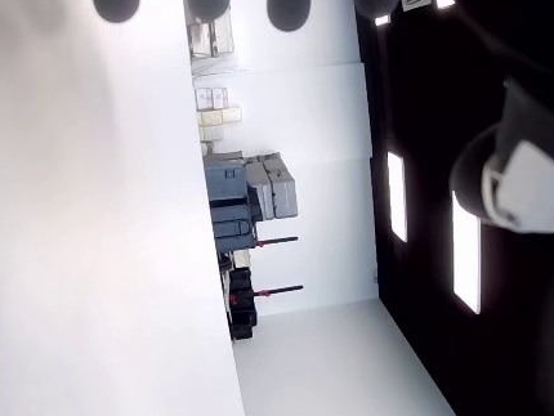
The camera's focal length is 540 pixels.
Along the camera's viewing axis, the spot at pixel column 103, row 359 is 0.13 m out.
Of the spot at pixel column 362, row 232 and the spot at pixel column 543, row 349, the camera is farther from the spot at pixel column 362, row 232.
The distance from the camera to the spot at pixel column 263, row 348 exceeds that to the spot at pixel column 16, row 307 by 4.07 m.
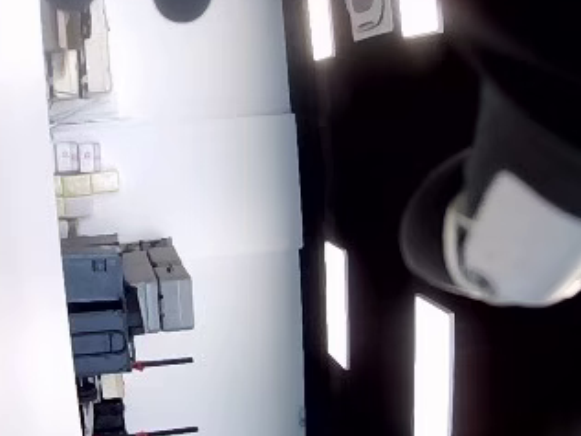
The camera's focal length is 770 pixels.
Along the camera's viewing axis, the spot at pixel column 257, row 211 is 4.35 m out.
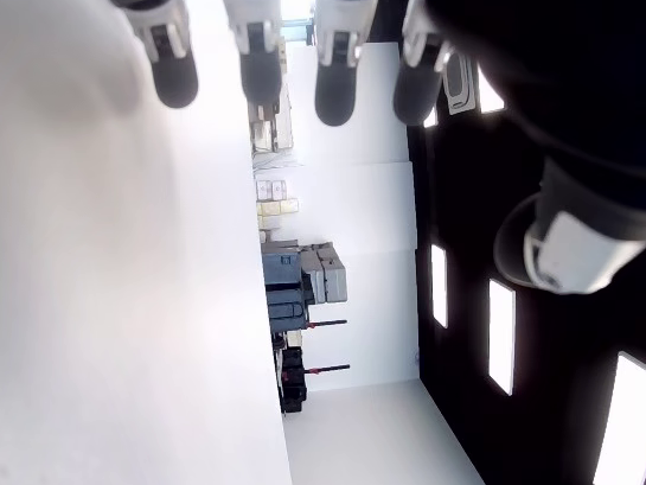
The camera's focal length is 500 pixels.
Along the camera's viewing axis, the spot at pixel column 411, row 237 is 4.35 m out.
